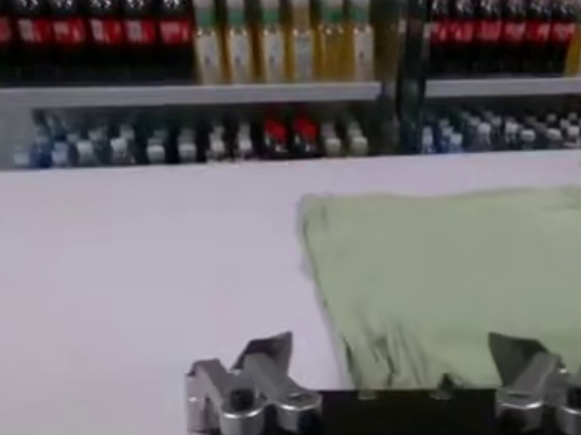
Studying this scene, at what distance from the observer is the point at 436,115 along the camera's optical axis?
4.994ft

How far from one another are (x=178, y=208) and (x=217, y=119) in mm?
1056

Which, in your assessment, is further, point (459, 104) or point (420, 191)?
point (459, 104)

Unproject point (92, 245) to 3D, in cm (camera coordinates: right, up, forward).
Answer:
(-15.3, -2.2, 42.5)

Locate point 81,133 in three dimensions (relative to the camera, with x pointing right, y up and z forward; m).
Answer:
(-0.529, 0.215, 1.398)

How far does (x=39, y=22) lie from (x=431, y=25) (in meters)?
0.881

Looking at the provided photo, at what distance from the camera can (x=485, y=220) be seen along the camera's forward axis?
44.5 centimetres

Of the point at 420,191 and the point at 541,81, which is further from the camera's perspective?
the point at 541,81

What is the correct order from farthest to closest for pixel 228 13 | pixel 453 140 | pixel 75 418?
1. pixel 453 140
2. pixel 228 13
3. pixel 75 418

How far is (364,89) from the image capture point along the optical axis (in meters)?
1.256

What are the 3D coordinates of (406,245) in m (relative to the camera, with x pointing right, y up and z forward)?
(0.096, -0.023, 0.411)

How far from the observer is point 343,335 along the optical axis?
317 mm

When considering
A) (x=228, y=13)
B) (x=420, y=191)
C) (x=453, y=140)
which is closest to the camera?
(x=420, y=191)

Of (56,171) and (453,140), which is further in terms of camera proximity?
(453,140)

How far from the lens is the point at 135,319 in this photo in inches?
13.46

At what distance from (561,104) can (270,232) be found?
4.834 ft

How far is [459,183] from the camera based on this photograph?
0.518 m

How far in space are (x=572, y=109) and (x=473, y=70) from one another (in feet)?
1.571

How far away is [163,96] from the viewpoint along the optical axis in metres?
1.226

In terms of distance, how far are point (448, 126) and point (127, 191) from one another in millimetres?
1138

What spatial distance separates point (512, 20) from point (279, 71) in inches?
24.06

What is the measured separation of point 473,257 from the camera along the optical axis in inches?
15.47

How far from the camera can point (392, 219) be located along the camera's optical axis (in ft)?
1.482
